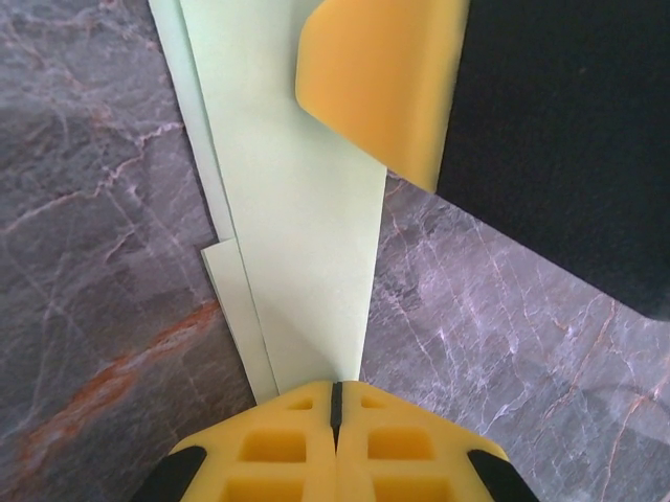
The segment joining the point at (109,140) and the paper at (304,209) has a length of 1.5 inches.
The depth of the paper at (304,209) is 3.3 inches.
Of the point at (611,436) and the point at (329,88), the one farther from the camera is the point at (611,436).
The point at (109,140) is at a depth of 2.6 inches.
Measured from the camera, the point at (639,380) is 7.7 inches away.
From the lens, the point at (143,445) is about 2.9 inches away.
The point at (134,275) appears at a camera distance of 2.7 inches.
